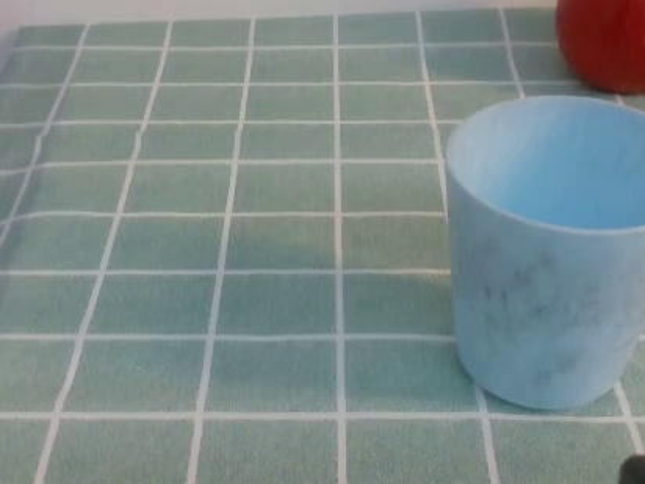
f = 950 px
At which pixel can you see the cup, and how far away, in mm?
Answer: [575, 251], 276 mm
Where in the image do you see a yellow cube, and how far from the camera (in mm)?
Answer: no yellow cube in view
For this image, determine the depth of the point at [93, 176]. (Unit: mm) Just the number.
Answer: 464
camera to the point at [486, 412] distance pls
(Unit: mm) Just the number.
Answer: 333
